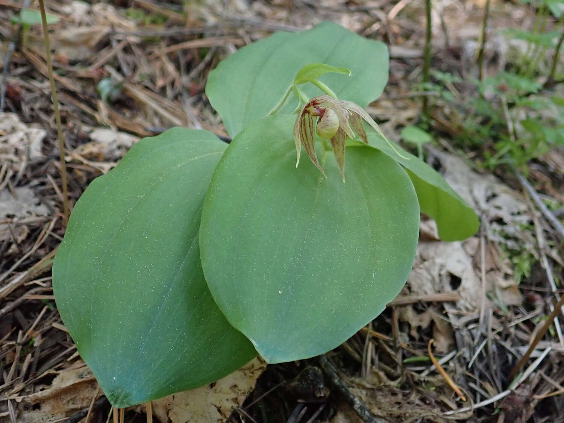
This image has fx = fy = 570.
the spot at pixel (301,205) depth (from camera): 225 mm
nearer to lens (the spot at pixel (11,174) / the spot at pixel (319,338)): the spot at pixel (319,338)
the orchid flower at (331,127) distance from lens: 225 mm
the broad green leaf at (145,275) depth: 222 mm
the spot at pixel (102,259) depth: 225 mm
